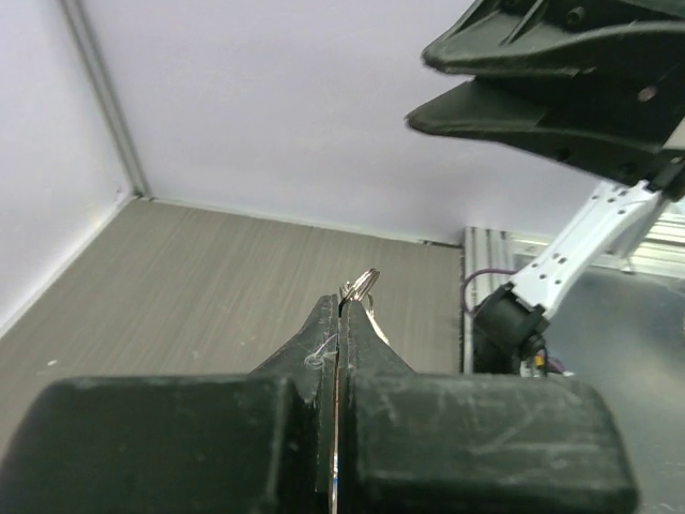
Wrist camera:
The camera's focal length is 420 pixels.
[request] I'd like the distance from the camera to the spot at pixel (587, 298).
[reply] 72cm
[request] Which is closest to the camera between the spot at pixel (270, 40) and the spot at pixel (95, 102)?
[reply] the spot at pixel (270, 40)
[request] Okay, the spot at pixel (523, 233) versus the spot at pixel (32, 322): which one's closer to the camera?
[reply] the spot at pixel (32, 322)
[request] What is the Euclidean distance between the spot at pixel (95, 102) and the spot at pixel (32, 322)?
[reply] 42cm
[request] Report the depth difference of the spot at pixel (364, 170) with respect to the spot at pixel (573, 97).
[reply] 61cm
[request] Give an estimate of the distance between the spot at pixel (270, 40) and the spot at pixel (364, 170).
[reply] 28cm
[request] what's the real distance the spot at pixel (587, 298) to the spot at pixel (573, 97)
[reply] 63cm
